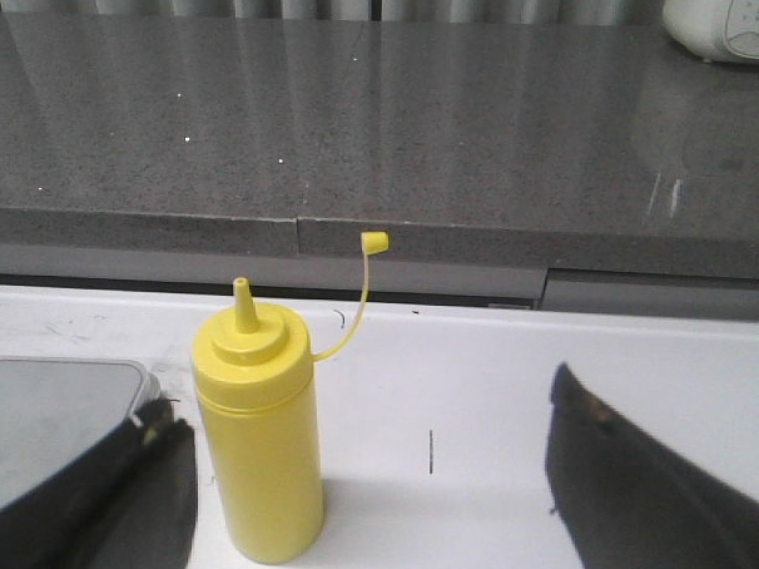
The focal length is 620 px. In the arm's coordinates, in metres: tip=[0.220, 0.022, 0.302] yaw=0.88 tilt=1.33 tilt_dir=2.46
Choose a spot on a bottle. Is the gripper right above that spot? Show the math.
Bottle: pixel (253, 360)
Going straight down, the gripper lands: below the image
Offset right in the image ≈ -0.058 m
Offset up in the image ≈ 0.139 m
Image right, in the arm's axes = (cos(yaw), sin(yaw)) = (cos(0.88), sin(0.88)) = (0.637, 0.771)
Image up, in the arm's axes = (-sin(yaw), cos(yaw)) = (-0.771, 0.637)
Move = offset right × image right + offset up × image up = -0.058 × (0.637, 0.771) + 0.139 × (-0.771, 0.637) = (-0.144, 0.044) m
Goal = tip + move = (0.220, 0.022) + (-0.144, 0.044) = (0.076, 0.066) m
Distance to move = √((-0.144)² + 0.044²) = 0.151 m
Lined up (within 0.02 m)? 0.151 ≥ 0.02, so no
